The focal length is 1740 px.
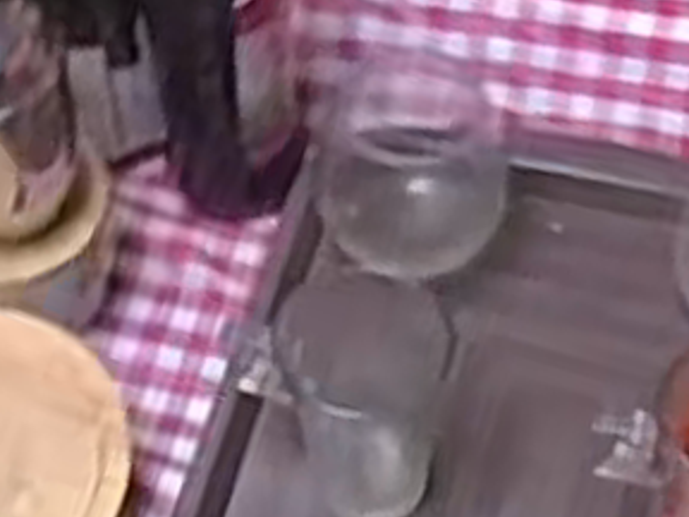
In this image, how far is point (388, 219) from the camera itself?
829mm

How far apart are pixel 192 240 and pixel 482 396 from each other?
0.550ft

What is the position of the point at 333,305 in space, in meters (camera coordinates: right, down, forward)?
(-0.005, 0.020, 0.737)

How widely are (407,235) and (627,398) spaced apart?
12.8 centimetres

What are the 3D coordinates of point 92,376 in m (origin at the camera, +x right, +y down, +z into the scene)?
(-0.110, 0.051, 0.752)

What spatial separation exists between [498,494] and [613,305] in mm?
115

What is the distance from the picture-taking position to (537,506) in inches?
30.54

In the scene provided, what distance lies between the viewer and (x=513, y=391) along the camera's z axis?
31.80 inches

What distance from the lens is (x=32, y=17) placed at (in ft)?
2.33

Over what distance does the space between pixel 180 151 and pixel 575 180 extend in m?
0.20

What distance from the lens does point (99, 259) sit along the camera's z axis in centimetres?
85.2

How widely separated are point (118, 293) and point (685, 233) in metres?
0.28

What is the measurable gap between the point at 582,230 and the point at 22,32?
0.30m

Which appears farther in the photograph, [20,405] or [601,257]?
[601,257]

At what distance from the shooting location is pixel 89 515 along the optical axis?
0.72 m

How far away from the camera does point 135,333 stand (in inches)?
32.91

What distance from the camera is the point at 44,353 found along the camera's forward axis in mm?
760

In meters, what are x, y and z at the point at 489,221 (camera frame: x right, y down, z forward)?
(0.071, -0.018, 0.850)

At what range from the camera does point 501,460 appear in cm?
79.0

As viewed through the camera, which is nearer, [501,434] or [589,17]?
[501,434]
